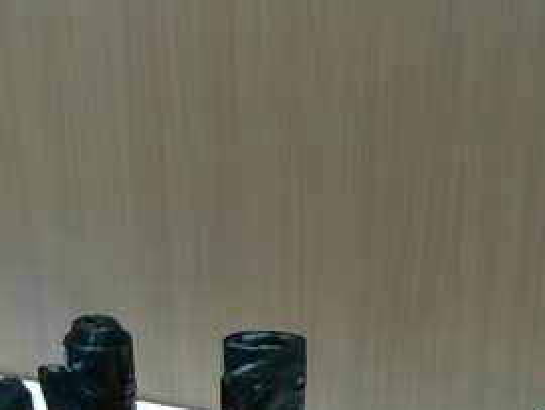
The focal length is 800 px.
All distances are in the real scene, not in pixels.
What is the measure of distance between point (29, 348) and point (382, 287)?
0.333 m

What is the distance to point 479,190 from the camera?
0.551m

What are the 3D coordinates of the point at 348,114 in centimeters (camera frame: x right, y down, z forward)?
(5.4, -6.4, 56.8)

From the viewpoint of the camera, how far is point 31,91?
2.133 feet

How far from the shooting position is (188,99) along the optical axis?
1.989 ft

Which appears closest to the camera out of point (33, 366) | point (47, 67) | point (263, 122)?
point (263, 122)

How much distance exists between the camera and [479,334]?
0.577 meters

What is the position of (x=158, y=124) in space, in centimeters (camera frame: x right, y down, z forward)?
(-8.7, -6.2, 62.0)

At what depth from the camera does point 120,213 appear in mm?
652

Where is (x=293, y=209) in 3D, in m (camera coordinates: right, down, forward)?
(0.016, 0.003, 0.601)

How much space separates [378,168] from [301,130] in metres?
0.063

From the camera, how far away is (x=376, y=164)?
0.571 meters

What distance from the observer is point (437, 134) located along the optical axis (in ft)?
1.807

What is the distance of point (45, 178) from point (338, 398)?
0.986ft

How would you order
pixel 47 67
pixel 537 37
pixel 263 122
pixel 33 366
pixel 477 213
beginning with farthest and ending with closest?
1. pixel 33 366
2. pixel 47 67
3. pixel 263 122
4. pixel 477 213
5. pixel 537 37

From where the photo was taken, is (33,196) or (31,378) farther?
(31,378)

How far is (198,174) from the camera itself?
2.033 feet

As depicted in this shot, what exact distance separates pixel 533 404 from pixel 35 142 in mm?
444

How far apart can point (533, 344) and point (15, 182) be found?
437 millimetres

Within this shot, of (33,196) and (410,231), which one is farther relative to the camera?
(33,196)

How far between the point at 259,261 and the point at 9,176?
228 mm

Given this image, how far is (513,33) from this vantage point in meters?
0.517

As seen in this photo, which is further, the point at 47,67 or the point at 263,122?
the point at 47,67
